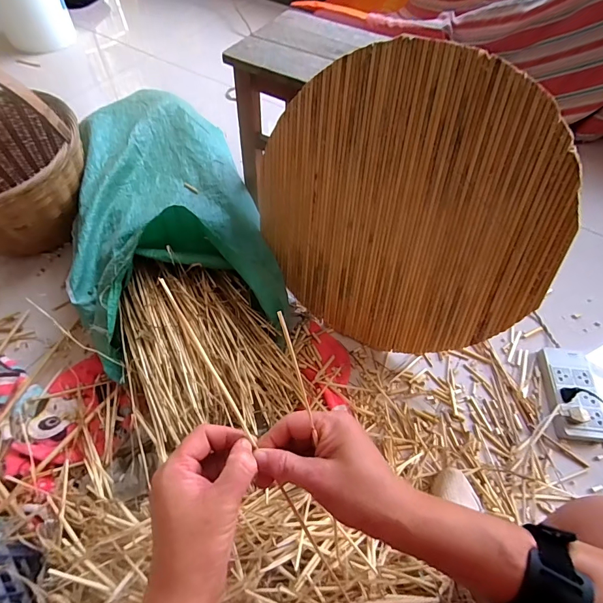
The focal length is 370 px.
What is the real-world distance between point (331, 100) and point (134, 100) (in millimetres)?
723

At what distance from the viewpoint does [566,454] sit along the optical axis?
2.520 ft

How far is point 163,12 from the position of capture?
6.750ft

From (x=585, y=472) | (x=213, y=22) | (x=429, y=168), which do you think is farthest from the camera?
(x=213, y=22)

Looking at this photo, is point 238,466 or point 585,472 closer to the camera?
point 238,466

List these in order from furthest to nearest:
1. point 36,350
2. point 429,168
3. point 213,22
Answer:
1. point 213,22
2. point 36,350
3. point 429,168

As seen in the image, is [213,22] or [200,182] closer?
[200,182]

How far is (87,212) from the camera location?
0.84 m

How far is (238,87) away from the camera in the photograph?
29.57 inches

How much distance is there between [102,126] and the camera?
39.59 inches

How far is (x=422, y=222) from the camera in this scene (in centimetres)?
67.4

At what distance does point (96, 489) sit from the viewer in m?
0.63

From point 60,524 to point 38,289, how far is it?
23.91 inches

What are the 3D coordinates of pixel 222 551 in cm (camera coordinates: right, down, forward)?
(-5.2, 16.5, 24.4)

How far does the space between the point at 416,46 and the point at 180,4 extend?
6.769 feet

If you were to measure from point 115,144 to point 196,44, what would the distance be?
150.9cm

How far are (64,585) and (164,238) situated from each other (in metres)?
0.62

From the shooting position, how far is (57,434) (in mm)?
739

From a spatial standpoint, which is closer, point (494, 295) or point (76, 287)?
point (494, 295)

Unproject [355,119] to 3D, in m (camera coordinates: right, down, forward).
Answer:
(0.094, -0.312, 0.637)

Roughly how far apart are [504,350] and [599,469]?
0.944ft

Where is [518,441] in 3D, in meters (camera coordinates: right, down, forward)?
(0.453, 0.292, 0.775)

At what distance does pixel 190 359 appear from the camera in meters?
0.71
